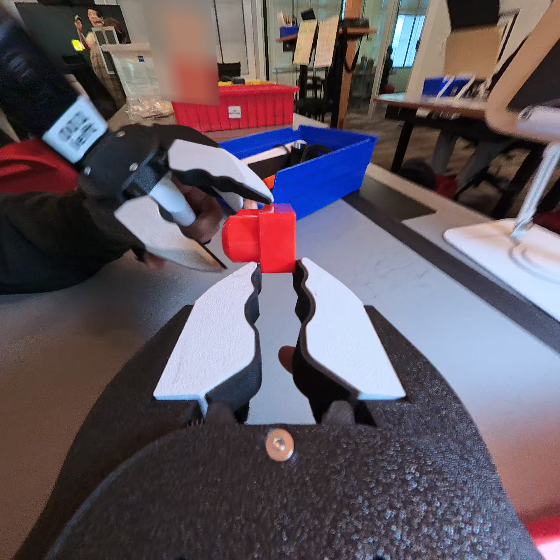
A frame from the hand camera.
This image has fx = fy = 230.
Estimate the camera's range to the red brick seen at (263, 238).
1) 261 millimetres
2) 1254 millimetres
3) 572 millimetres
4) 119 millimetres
4)
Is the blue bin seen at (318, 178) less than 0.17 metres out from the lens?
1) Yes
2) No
2)
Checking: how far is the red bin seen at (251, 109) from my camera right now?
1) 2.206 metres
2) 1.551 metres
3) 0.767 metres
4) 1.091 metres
3)
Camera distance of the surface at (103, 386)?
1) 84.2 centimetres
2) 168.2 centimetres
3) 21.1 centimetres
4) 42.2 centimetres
3)
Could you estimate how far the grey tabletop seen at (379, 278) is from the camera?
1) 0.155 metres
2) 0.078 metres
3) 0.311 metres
3)
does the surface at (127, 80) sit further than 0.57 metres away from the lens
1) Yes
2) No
1)
